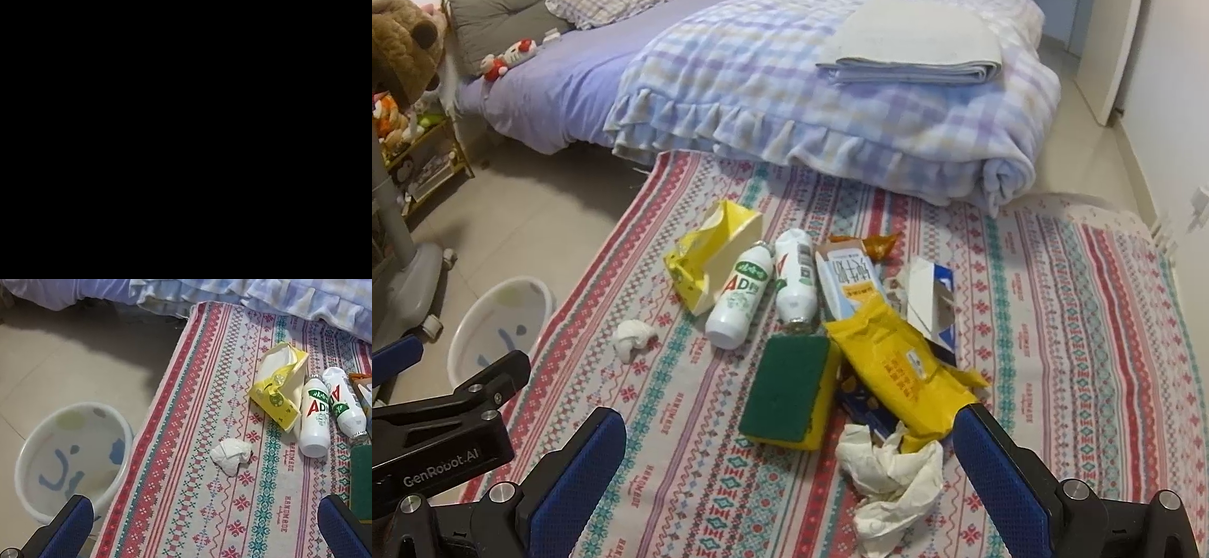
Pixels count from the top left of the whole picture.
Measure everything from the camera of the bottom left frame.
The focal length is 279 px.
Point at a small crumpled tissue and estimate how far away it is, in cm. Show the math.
Location: (231, 455)
Endpoints: (219, 466), (245, 442)
Span in the image = sqrt((245 - 219)**2 + (466 - 442)**2) = 35 px
True span ~ 4.2 cm
Distance = focal length * true span / span in the image = 279 * 4.2 / 35 = 33.5 cm
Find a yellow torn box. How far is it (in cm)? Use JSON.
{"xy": [277, 384], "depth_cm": 32.1}
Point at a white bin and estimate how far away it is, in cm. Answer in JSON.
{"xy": [72, 449], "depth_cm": 43.2}
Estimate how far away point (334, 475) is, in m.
0.306
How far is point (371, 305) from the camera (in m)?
0.384
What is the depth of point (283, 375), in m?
0.332
